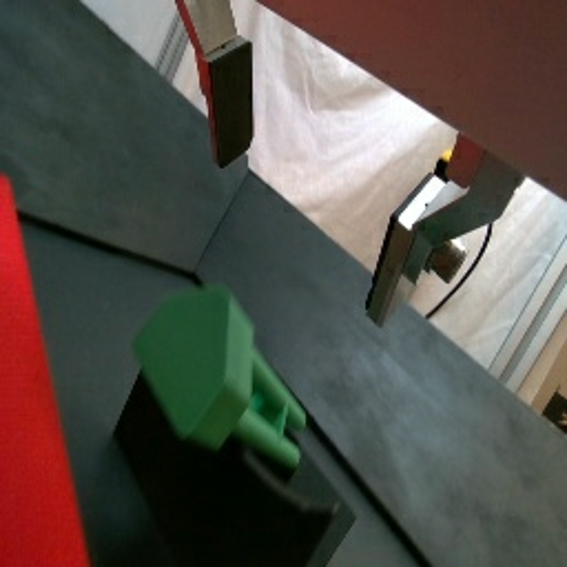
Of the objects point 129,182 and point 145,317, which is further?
point 129,182

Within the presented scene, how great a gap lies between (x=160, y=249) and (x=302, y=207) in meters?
0.305

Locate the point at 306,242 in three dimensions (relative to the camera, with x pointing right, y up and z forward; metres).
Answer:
(0.046, 0.050, 0.538)

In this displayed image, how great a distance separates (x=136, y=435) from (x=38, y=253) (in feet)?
0.602

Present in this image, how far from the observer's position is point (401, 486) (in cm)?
34.5

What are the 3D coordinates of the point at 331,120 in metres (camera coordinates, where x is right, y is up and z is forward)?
(0.108, 0.246, 0.687)

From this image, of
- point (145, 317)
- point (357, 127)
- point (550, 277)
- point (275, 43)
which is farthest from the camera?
point (275, 43)

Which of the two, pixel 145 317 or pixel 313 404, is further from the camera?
pixel 313 404

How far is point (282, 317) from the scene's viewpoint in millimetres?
456

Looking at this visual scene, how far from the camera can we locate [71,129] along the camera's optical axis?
14.19 inches

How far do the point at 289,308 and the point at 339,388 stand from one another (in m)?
0.108

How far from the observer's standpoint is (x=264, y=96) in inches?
30.56

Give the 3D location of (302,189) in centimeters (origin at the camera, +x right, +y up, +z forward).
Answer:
(5.0, 14.1, 68.1)

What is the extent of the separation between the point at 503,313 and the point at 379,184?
0.803 feet

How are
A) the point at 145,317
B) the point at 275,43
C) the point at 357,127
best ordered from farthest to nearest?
the point at 275,43 → the point at 357,127 → the point at 145,317

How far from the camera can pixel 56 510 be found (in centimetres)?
9.9

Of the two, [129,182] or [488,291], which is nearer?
[129,182]

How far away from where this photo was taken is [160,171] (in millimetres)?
461

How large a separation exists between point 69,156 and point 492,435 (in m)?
0.505

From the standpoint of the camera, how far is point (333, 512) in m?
0.138

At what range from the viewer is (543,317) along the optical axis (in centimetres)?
44.7

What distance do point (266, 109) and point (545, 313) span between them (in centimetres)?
58.6

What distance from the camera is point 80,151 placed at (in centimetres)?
36.7
